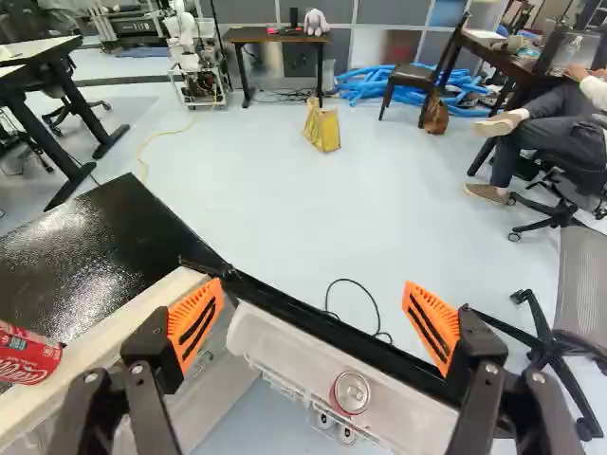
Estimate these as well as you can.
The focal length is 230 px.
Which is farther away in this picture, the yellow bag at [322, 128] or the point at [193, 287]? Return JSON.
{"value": "yellow bag at [322, 128]"}
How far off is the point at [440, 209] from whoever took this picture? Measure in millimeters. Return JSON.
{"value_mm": 1629}
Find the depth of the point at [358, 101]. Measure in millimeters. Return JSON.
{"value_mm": 2812}
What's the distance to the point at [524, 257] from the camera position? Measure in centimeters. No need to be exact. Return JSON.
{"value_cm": 138}
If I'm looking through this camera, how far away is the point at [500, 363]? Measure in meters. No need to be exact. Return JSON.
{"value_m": 0.11}
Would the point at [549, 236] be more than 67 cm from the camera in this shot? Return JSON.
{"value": true}
